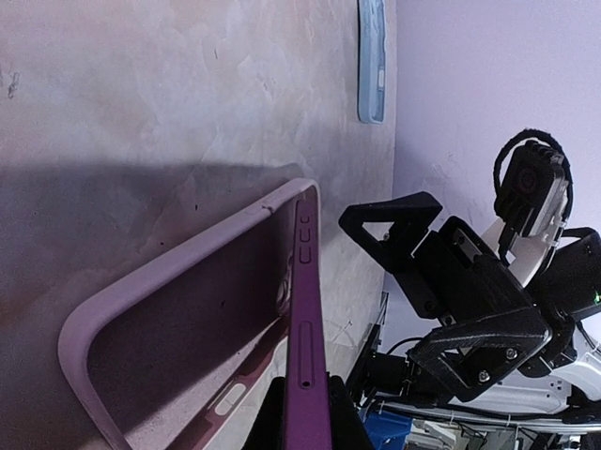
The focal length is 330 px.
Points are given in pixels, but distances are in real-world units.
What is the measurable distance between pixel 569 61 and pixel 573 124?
126 mm

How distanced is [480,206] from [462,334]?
0.510 meters

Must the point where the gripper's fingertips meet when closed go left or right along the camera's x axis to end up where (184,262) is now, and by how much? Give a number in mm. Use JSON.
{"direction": "left", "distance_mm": 35}

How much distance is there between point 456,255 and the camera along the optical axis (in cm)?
21.8

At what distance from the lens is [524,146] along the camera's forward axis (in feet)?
0.530

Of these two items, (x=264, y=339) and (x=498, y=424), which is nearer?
(x=264, y=339)

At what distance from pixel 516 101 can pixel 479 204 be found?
21.1 centimetres

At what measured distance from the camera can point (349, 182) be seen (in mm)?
289

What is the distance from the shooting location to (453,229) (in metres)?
0.230

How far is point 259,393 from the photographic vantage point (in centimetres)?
17.1

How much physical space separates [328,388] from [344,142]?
0.707 ft

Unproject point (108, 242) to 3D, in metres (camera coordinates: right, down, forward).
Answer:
(-0.051, 0.004, 0.077)

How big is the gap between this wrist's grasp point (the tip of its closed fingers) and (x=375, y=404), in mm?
739

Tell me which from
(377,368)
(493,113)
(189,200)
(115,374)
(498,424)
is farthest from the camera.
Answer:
(498,424)

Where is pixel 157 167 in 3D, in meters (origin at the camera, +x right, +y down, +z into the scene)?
(-0.042, -0.017, 0.090)

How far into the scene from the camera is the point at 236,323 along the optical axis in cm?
13.5

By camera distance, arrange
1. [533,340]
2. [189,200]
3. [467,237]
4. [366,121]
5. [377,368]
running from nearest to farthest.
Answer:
1. [189,200]
2. [533,340]
3. [467,237]
4. [366,121]
5. [377,368]

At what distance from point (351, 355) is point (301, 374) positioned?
36.6cm

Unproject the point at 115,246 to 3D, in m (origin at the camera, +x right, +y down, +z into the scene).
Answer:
(-0.050, 0.005, 0.079)

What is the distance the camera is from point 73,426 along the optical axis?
0.064 m

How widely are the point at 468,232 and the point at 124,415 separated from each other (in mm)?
232

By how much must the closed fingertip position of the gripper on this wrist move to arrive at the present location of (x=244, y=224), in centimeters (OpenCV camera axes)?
(-2.2, -5.1, 2.4)

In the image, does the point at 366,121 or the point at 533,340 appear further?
the point at 366,121

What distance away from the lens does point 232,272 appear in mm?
127

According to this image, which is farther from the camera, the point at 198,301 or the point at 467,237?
the point at 467,237

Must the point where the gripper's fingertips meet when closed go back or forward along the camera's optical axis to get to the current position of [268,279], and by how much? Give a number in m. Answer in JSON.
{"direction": "forward", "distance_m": 0.061}

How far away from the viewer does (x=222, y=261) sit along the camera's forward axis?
0.391 feet
